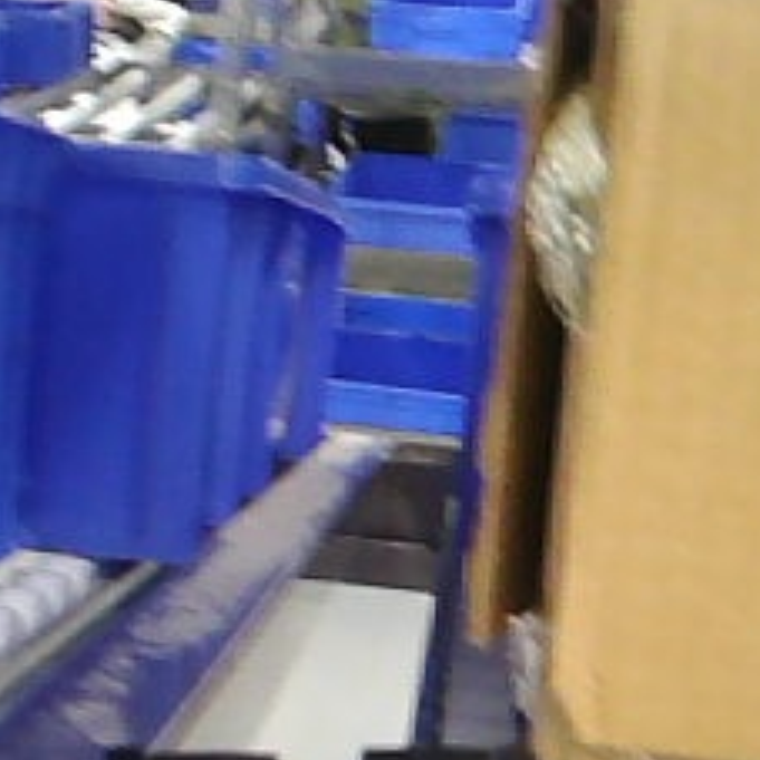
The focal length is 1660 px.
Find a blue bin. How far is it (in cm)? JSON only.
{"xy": [189, 289], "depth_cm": 64.8}
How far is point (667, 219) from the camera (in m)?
0.324
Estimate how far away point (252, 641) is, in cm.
47.0
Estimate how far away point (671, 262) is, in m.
0.324
